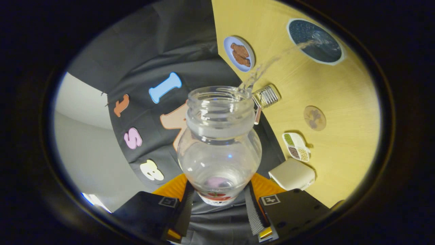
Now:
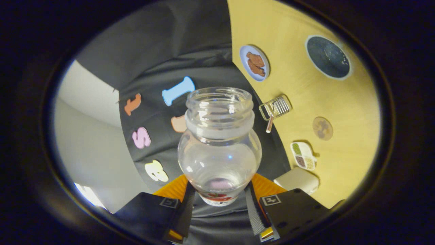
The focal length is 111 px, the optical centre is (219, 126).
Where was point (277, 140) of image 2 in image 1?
[268, 130]
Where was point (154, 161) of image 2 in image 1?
[148, 160]
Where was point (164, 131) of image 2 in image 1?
[154, 129]
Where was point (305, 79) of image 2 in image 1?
[292, 67]
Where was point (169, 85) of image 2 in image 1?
[155, 83]
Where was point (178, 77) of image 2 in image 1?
[164, 73]
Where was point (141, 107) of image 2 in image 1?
[130, 107]
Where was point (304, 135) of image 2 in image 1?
[296, 125]
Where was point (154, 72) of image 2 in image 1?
[141, 71]
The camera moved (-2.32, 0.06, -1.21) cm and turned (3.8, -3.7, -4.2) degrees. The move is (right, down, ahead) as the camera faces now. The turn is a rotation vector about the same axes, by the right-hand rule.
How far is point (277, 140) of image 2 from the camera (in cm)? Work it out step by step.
Same point in image 1: (268, 130)
Lens distortion: too large to triangulate
Depth by eye ~ 69.4 cm
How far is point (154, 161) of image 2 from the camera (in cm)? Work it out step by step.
Same point in image 1: (148, 160)
Lens distortion: too large to triangulate
Depth by eye ~ 78.7 cm
